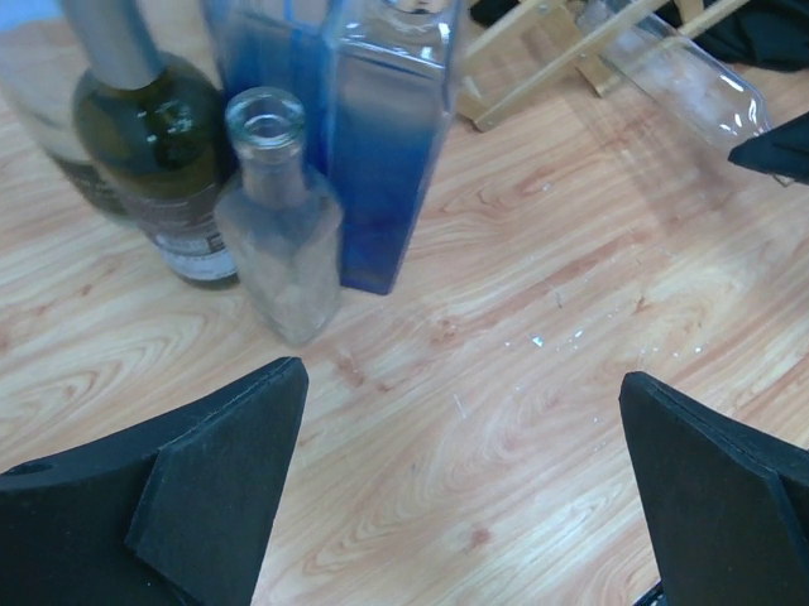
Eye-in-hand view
Q: On which side should I place a label so it stays clear of the blue bottle at (262, 30), right or left?
A: Right.
Q: A gripper heading camera-left to come level with the dark green bottle at (147, 97) halts here. Which error is this, stopped short or overshot?
A: Stopped short.
Q: From the camera's view, which side of the dark green bottle at (147, 97), right or left, is farther from the gripper?
A: Left.
